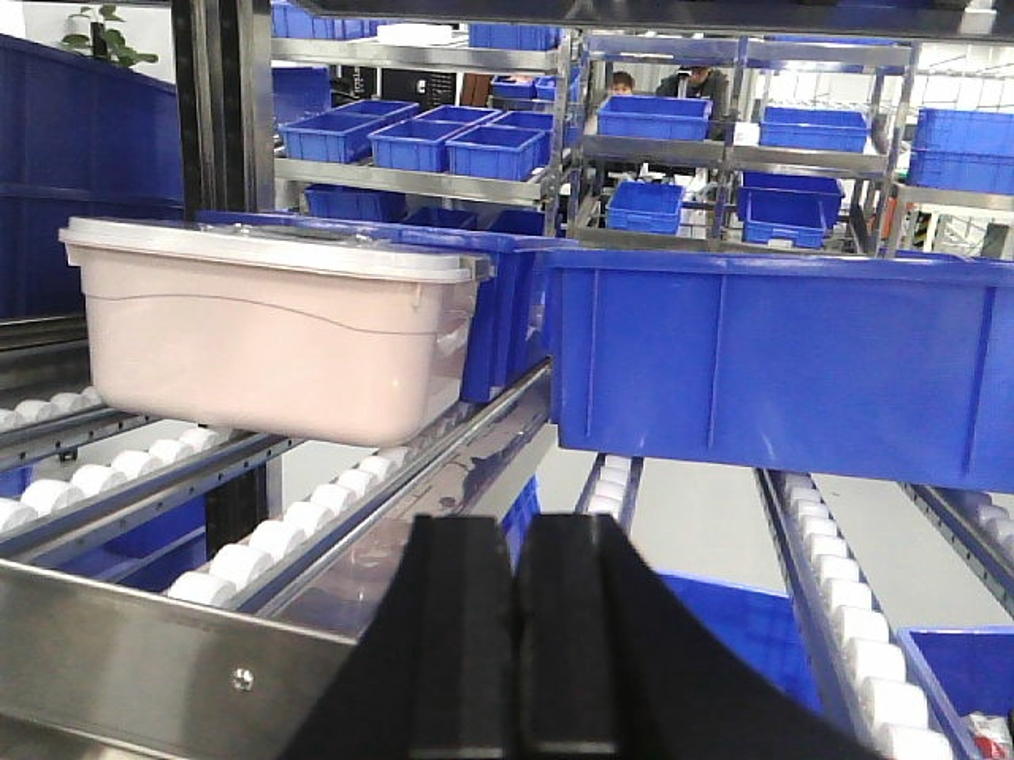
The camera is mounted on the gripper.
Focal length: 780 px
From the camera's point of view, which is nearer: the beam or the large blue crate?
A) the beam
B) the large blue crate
A

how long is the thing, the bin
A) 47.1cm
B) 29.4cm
B

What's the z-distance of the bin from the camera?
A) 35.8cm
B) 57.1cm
B

